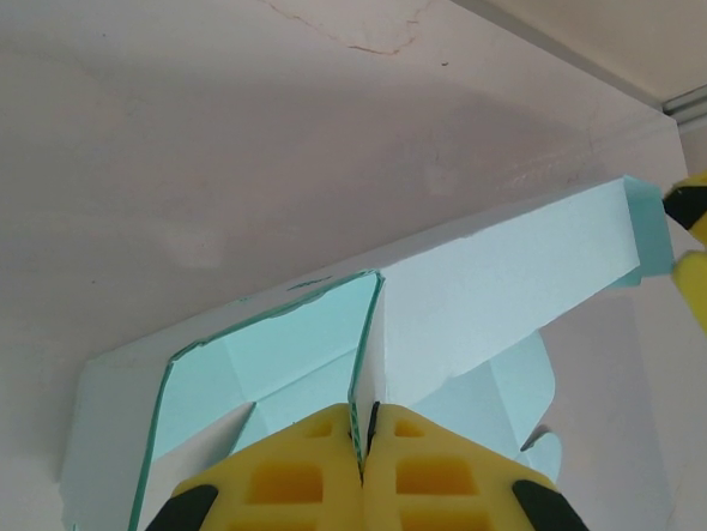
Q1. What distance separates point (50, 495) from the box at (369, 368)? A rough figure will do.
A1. Approximately 115 millimeters.

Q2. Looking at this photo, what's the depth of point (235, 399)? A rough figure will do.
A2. Maybe 179 millimeters.

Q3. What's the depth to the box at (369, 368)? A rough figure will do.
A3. It's 104 millimeters away.

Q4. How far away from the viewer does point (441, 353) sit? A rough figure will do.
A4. Approximately 124 millimeters.

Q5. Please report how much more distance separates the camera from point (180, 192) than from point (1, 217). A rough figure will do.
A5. Something like 36 millimeters.

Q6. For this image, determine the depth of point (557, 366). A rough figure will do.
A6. 319 millimeters from the camera.

